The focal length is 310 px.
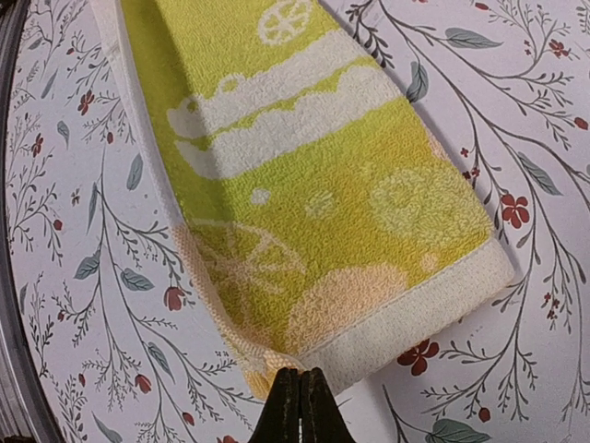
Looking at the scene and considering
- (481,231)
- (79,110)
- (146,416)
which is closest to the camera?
(481,231)

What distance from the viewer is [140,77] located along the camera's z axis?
0.15 metres

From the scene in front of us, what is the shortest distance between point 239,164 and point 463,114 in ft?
0.35

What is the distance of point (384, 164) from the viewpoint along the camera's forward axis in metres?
0.12

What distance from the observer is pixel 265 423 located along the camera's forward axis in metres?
0.06

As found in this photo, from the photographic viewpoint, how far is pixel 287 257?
0.13 metres

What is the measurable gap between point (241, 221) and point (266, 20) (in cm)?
10.8

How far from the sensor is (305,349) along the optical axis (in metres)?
0.12

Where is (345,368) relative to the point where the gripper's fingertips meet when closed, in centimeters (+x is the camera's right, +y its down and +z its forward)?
(1.8, 0.6, 2.0)

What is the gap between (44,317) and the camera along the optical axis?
0.17m

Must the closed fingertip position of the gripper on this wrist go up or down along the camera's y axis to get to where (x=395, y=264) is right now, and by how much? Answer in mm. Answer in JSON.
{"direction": "up", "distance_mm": 35}

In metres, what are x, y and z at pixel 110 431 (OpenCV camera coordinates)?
(-0.119, 0.136, 0.145)

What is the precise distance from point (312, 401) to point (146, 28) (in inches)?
8.69

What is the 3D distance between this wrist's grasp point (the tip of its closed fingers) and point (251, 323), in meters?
0.04

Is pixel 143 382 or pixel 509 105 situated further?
pixel 143 382

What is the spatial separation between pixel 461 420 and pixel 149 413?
0.16m

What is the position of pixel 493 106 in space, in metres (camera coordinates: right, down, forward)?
(0.094, -0.054, 0.123)

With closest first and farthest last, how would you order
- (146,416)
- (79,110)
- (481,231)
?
(481,231) < (146,416) < (79,110)

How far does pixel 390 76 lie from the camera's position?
0.14 meters

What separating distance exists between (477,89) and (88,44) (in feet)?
0.90

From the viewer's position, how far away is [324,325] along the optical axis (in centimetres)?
11.8

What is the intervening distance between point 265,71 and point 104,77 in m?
0.13

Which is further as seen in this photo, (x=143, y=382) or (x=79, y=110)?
(x=79, y=110)

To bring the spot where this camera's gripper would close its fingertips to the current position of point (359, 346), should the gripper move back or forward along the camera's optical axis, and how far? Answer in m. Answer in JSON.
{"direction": "forward", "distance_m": 0.021}

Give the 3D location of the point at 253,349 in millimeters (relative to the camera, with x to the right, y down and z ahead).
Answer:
(-15, 47, 107)

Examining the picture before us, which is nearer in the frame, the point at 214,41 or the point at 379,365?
the point at 379,365

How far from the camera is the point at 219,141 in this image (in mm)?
141
